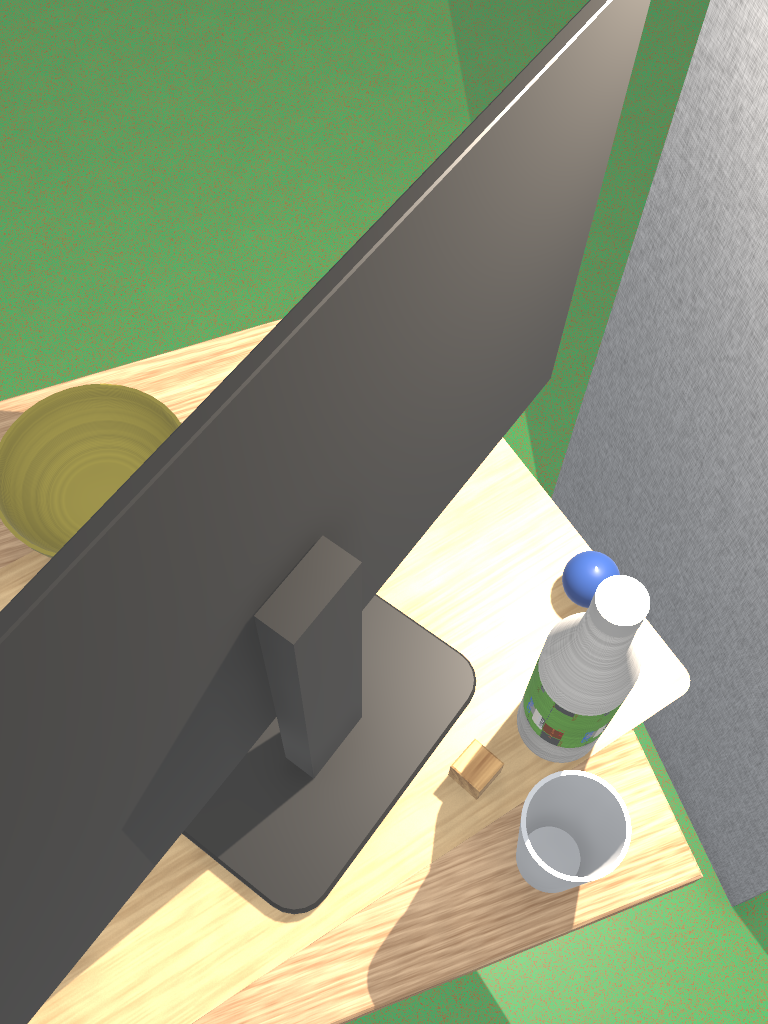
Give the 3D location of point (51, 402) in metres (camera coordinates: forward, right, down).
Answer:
(0.899, -0.257, -0.085)

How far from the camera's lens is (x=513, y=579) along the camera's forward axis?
0.89 metres

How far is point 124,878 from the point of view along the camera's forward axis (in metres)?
0.65

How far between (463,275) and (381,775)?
39.4 cm

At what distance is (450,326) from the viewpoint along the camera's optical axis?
0.58 meters

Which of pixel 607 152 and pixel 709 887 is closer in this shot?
pixel 607 152

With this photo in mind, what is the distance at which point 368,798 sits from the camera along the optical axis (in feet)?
2.63

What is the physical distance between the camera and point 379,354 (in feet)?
1.70

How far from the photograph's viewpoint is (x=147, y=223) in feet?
6.13

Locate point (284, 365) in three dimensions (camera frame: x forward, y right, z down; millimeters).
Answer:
(437, -37, -55)

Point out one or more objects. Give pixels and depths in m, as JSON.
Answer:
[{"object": "cube", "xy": [475, 769], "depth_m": 0.796}, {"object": "cup", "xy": [571, 831], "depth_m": 0.794}]

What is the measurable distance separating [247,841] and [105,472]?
1.027 feet

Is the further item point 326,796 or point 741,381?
point 741,381

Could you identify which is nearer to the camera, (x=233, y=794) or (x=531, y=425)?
(x=233, y=794)

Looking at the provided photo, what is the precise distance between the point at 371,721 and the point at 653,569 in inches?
23.11

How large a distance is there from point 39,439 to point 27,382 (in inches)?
34.40

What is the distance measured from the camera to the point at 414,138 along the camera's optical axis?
195.8cm

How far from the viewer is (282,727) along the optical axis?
740 mm
